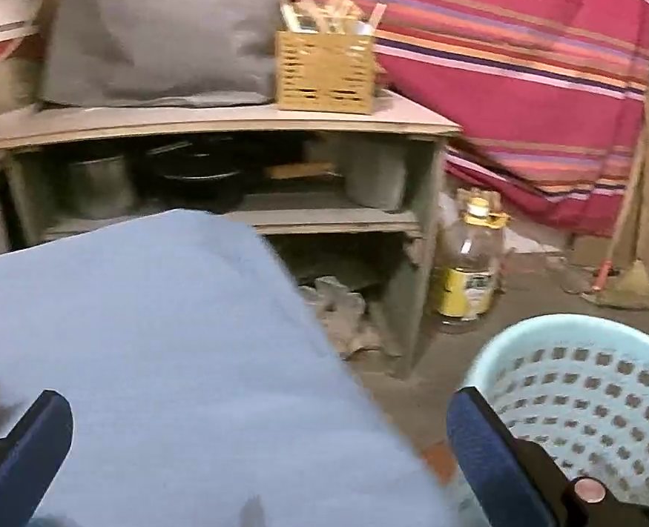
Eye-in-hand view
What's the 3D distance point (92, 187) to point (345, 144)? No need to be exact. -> Approx. 19 in.
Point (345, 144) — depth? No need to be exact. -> Approx. 34 in.
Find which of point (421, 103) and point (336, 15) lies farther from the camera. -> Point (421, 103).
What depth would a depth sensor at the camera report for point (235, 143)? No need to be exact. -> Approx. 32 in.
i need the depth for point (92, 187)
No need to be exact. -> Approx. 30 in.
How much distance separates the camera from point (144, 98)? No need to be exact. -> Approx. 29 in.
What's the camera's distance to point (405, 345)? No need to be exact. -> Approx. 38 in.
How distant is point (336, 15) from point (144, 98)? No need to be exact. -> Approx. 14 in.
